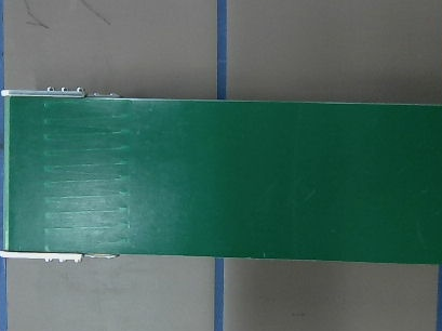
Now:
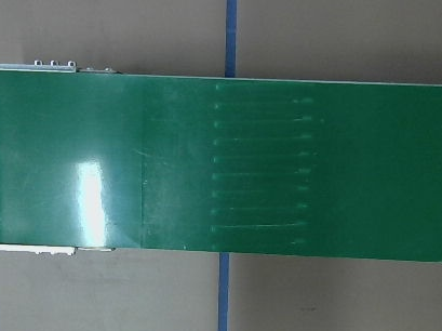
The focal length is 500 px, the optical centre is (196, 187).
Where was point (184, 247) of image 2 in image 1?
[186, 252]
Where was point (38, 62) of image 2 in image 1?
[50, 88]
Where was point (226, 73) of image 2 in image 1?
[218, 96]
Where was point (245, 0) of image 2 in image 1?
[234, 34]
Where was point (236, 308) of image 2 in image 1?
[231, 315]
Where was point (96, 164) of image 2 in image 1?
[102, 179]
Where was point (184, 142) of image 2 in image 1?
[180, 157]
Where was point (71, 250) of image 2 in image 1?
[79, 257]
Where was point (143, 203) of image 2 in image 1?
[144, 213]
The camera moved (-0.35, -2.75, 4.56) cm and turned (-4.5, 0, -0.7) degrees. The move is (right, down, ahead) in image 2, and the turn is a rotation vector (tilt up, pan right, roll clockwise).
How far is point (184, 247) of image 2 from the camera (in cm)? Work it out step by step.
Match in image 1: (186, 252)
Lens distortion: small
Corrected for the turn = (186, 252) rotated by (4.5, 0, 0.7) degrees = (186, 212)
Parallax in y = 212 - 247 = -35 px
Pixels from centre = 212 - 187 = 25 px
Depth = (focal length * move down - pixels from centre * move ahead) / parallax = (500 * (-2.75) - 25 * 4.56) / (-35) = (-1375 - 114) / (-35) = -1489 / (-35) = 42.5 cm
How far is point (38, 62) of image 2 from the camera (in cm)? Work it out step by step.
Match in image 1: (50, 88)
Lens distortion: small
Corrected for the turn = (50, 88) rotated by (4.5, 0, 0.7) degrees = (49, 45)
Parallax in y = 45 - 62 = -17 px
Pixels from centre = 45 - 187 = -142 px
Depth = (focal length * move down - pixels from centre * move ahead) / parallax = (500 * (-2.75) - (-142) * 4.56) / (-17) = (-1375 - (-647.52)) / (-17) = -727.48 / (-17) = 42.8 cm
